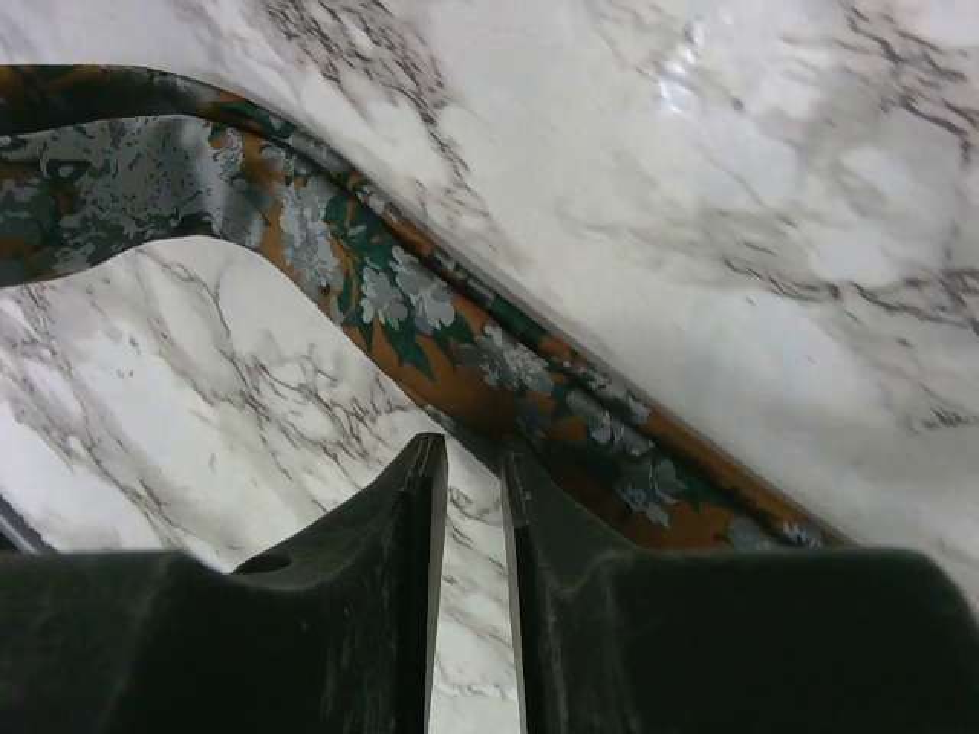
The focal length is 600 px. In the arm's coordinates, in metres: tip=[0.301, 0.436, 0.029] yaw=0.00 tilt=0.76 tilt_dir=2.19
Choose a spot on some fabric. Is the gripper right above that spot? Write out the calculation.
Fabric: pixel (120, 159)
Where the gripper would land: (479, 444)
Error right in the picture ≈ -0.084 m
Error up in the picture ≈ 0.072 m
Picture right, in the arm's axes = (cos(yaw), sin(yaw)) = (cos(0.00), sin(0.00)) = (1.000, 0.000)
Picture up, in the arm's axes = (-sin(yaw), cos(yaw)) = (0.000, 1.000)
Move = error right × picture right + error up × picture up = -0.084 × (1.000, 0.000) + 0.072 × (0.000, 1.000) = (-0.084, 0.072) m
Target = tip + move = (0.301, 0.436) + (-0.084, 0.072) = (0.217, 0.508) m
Distance to move = √((-0.084)² + 0.072²) = 0.111 m
Lined up (within 0.02 m)? 0.111 ≥ 0.02, so no
